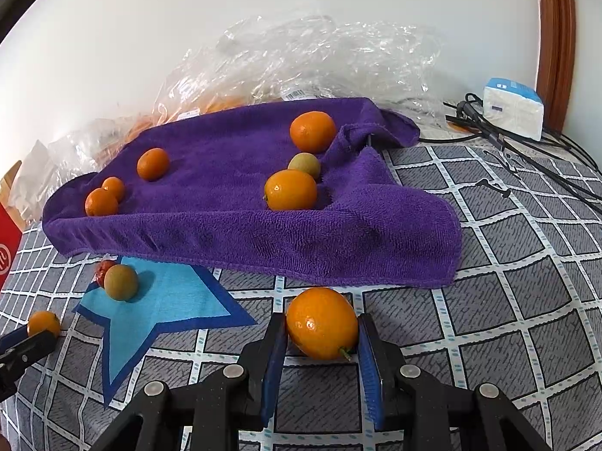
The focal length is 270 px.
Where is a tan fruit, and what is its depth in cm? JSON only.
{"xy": [307, 163], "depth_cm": 19.0}
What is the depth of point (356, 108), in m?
0.246
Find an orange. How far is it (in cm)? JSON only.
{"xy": [322, 321], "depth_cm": 10.3}
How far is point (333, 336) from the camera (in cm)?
10.2
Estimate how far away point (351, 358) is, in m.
0.113
